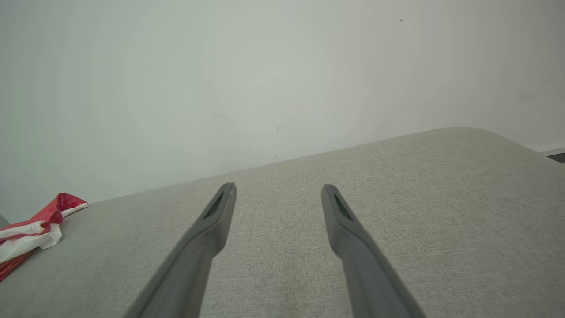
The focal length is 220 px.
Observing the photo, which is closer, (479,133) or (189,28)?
(479,133)

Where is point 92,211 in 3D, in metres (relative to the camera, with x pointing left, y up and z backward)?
(0.425, -0.119, -0.478)

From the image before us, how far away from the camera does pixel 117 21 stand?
550 mm

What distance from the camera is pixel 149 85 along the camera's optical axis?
631 mm

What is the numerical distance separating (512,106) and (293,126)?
65.2 centimetres

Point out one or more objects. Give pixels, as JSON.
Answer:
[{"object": "garment", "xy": [31, 232]}]

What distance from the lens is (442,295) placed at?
0.16 meters

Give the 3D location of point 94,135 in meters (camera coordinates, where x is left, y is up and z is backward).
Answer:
(0.639, 0.080, -0.727)

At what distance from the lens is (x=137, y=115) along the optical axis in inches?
26.82

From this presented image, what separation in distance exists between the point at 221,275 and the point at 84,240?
0.30m

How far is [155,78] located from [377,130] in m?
0.68

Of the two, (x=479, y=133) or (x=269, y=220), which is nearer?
(x=269, y=220)

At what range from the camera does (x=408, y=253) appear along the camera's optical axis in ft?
0.65

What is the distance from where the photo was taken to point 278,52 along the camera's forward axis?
0.57 m

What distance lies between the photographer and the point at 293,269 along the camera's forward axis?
0.687 feet

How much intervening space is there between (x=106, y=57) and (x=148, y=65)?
0.408 ft

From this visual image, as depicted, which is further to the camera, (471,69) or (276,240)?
(471,69)

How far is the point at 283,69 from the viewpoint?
590mm
